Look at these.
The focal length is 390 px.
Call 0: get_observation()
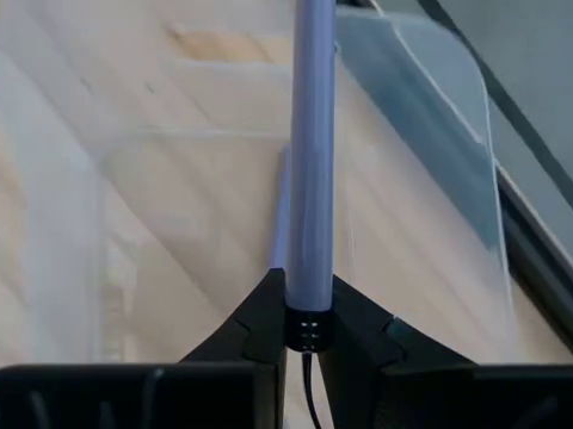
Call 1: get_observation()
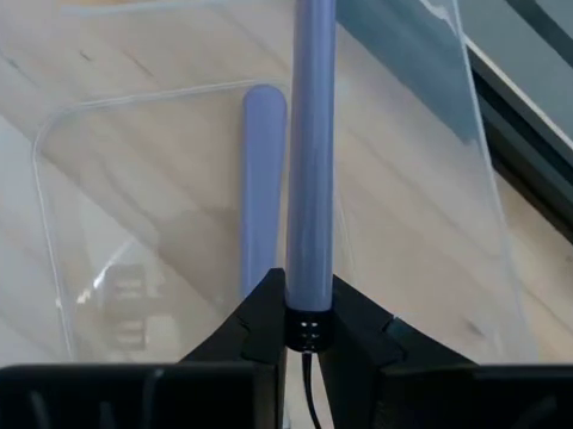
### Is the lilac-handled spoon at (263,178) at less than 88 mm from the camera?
no

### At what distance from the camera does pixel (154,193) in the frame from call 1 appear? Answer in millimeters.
162 mm

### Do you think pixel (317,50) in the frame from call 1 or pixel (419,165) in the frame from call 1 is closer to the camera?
pixel (317,50) in the frame from call 1

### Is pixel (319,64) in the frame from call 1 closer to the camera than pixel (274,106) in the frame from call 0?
yes

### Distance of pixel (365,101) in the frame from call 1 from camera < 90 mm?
no

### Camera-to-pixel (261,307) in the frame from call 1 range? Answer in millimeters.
78 mm

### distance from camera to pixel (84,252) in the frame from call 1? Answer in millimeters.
154 mm

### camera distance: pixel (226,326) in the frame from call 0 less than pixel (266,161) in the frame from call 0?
yes

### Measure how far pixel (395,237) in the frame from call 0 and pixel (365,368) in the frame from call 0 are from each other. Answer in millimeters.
148 mm

